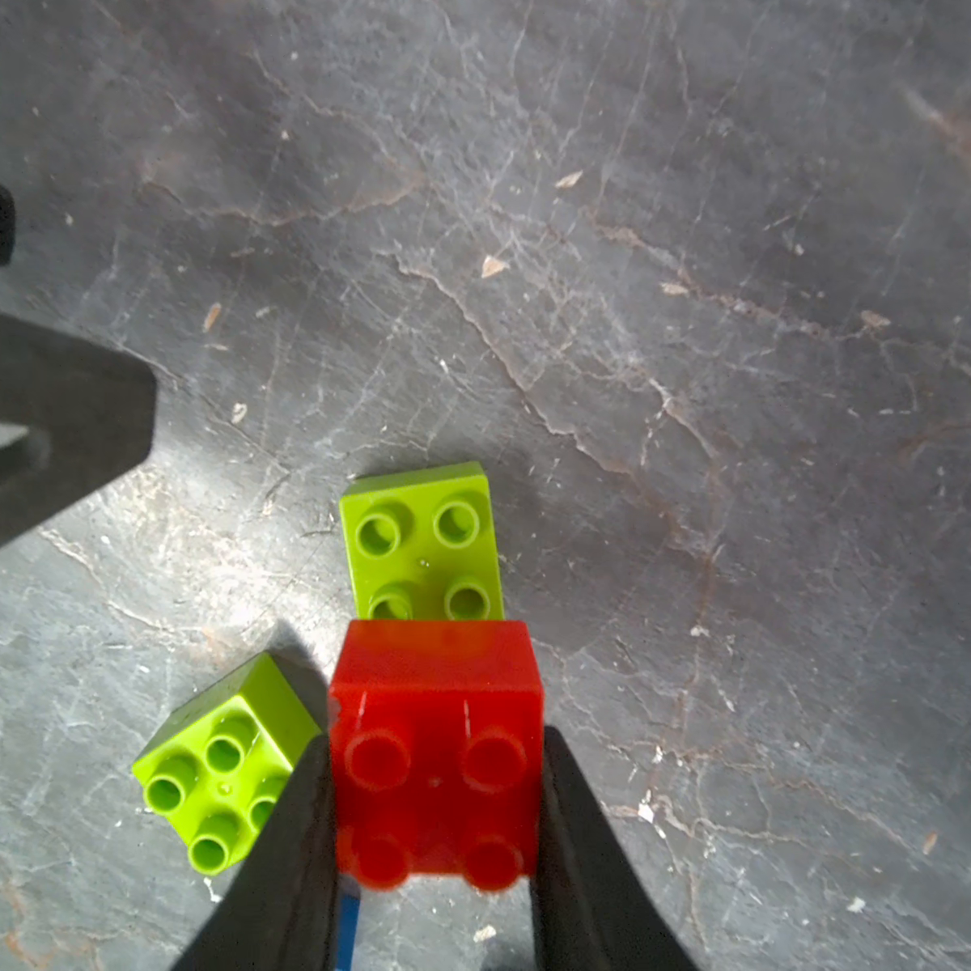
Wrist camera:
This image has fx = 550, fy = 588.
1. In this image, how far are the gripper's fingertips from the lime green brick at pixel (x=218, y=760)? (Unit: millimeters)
53
